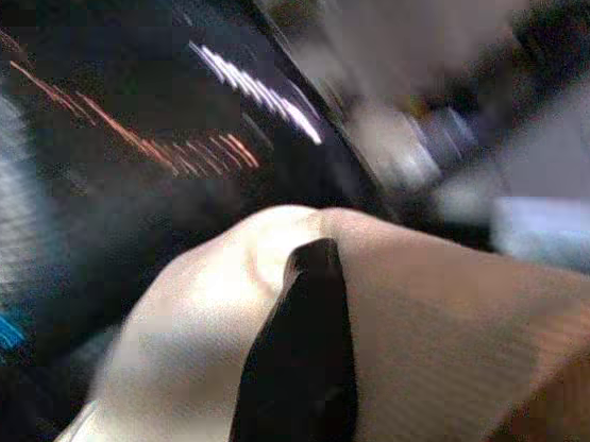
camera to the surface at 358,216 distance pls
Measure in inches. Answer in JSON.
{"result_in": 3.9}
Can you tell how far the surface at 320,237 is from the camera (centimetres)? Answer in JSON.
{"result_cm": 9.7}
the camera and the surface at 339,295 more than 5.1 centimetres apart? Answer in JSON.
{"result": true}
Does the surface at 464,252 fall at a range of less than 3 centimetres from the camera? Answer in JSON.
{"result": false}
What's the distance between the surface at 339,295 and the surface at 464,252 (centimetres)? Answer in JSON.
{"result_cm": 2.1}
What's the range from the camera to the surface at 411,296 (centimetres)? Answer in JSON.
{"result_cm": 6.3}
